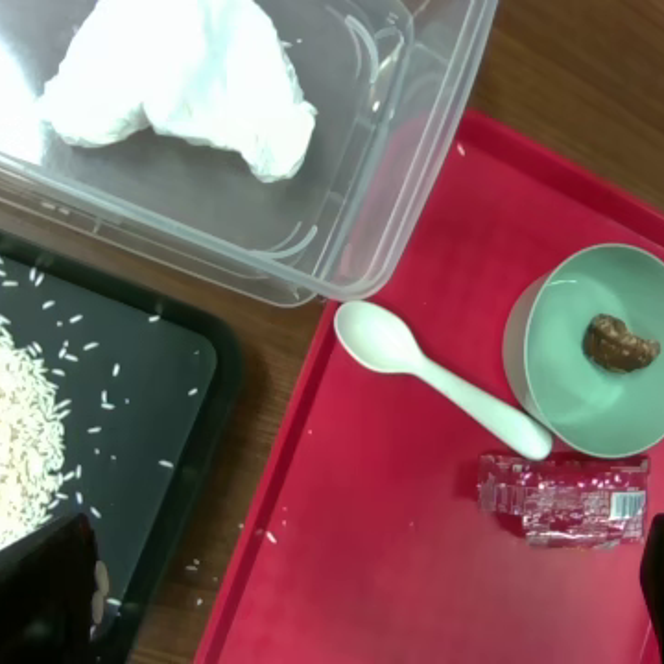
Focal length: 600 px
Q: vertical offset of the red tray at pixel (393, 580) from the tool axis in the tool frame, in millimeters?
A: down: 205
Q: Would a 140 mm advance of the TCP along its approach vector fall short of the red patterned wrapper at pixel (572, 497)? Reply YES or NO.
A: YES
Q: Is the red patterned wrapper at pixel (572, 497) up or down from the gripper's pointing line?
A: down
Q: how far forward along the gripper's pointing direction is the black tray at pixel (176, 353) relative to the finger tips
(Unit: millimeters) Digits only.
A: 201
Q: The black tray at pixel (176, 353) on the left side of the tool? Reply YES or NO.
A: YES
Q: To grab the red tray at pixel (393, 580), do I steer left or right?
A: right
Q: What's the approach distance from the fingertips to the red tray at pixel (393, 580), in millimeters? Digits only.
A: 175
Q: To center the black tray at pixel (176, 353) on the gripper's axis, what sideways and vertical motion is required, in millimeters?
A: left: 103, down: 72
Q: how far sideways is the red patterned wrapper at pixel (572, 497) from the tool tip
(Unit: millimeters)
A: right: 118
